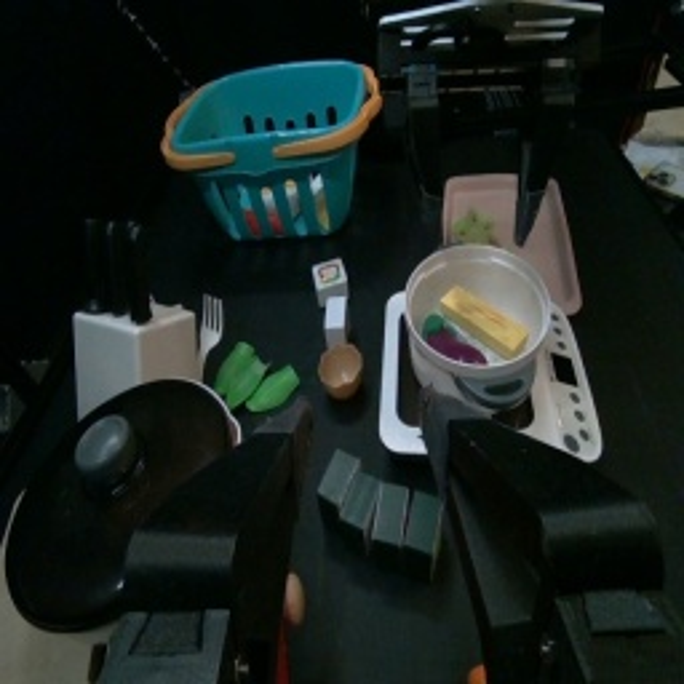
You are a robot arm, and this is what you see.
Please compute the straight-line distance between pixel (313, 201) and the knife block seen at (121, 335).
Estimated: 282 mm.
Need to know the nearer one: pixel (581, 311) or pixel (655, 386).
Pixel (655, 386) is nearer.
From where the camera stands, is the knife block seen at (121, 335) or pixel (313, 201) closer?
The knife block seen at (121, 335) is in front.
Check if pixel (110, 452) is closer to camera than pixel (634, 410). True or false?
True
What's the depth of pixel (303, 567) in this frame?
It's roughly 349 mm from the lens.
Depth of pixel (113, 308) from the viewer?
Depth: 371 mm.
